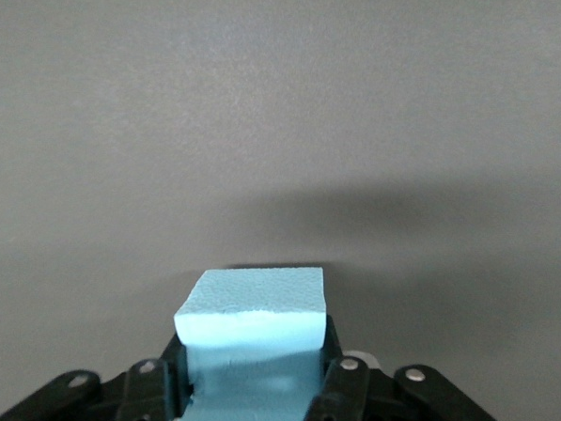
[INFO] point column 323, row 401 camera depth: 3.6 inches
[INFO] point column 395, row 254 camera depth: 7.7 inches
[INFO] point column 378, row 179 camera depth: 7.5 inches
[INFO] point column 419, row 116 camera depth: 7.3 inches
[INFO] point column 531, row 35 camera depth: 7.0 inches
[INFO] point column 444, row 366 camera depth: 8.0 inches
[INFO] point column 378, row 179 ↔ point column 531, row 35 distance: 4.0 inches
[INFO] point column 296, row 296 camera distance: 5.7 inches
